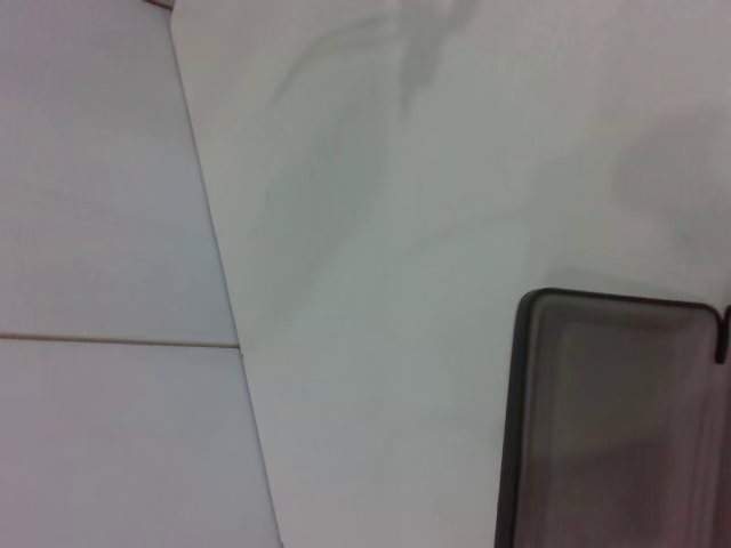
the point at (665, 212) z distance from camera (inches) = 9.9
sensor-to-point at (585, 281) distance (inches) = 10.8
distant one of the point at (480, 380), the point at (18, 277) = point at (18, 277)
estimated depth of the point at (98, 364) (inches) = 16.7
the point at (585, 281) / the point at (18, 277) distance (inches) = 13.1
